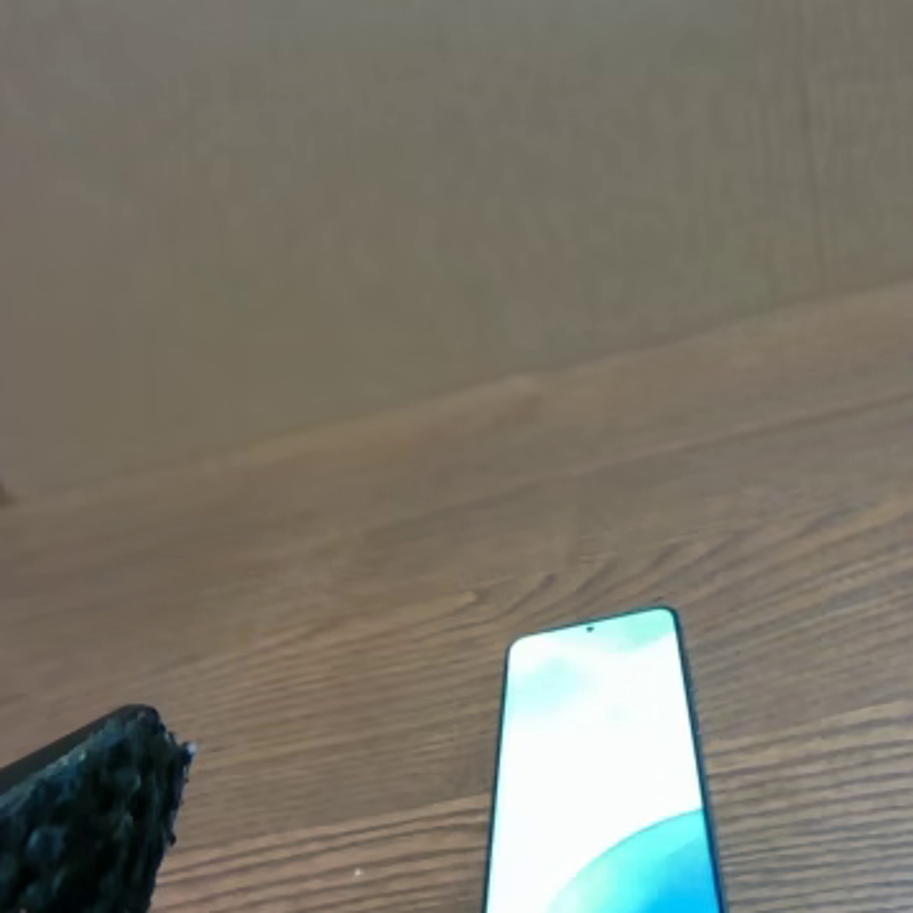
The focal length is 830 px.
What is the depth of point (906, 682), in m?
0.297
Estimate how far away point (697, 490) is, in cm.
43.6
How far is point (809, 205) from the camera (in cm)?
57.6
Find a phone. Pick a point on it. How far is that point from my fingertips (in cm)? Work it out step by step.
Where the fingertips would meet: pixel (570, 754), depth ≈ 9.5 cm
Phone: pixel (603, 804), depth ≈ 27.7 cm
Forward = object depth - fingertip depth = 27.7 - 9.5 = 18.2 cm
Right of the fingertips ≈ 0.9 cm
Down from the fingertips ≈ 8.2 cm
Straight-line distance = √(forward² + right² + down²) = √(18.2² + 0.9² + 8.2²) = 20.0 cm
